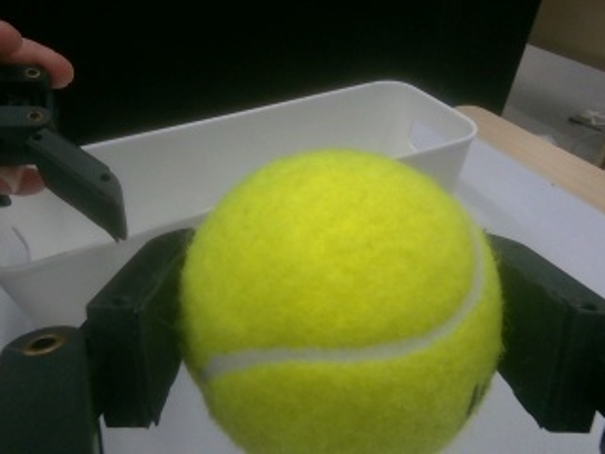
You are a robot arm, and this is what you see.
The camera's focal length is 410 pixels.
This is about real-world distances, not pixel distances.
How far is the spot at pixel [375, 379] from the spot at pixel [471, 69]? Say it as you would aloud. -> One hundred fifty-four centimetres.
From the camera's point of view, is the spot at pixel [108, 214] more than 9 centimetres away? -> Yes.
Estimate the camera's range to the ball located at [337, 313]. Say it as you would aloud. -> Five centimetres.
What's the range from the camera to the spot at pixel [312, 25]? Say it as you would aloud. -> One hundred twelve centimetres.
Please identify which of the spot at pixel [375, 379] and the spot at pixel [16, 307] is nearest the camera. -> The spot at pixel [375, 379].
Find the real distance, not the image one, between the ball located at [337, 313] and the spot at pixel [16, 307]. Say it as you would aloud. -> Thirty centimetres.
Estimate the camera's range to the spot at pixel [284, 122]. Say it as you would aloud. -> Twenty-nine centimetres.
Please report the distance between the lens and the spot at pixel [471, 69]. Say it as you would aloud. -> One hundred thirty-eight centimetres.
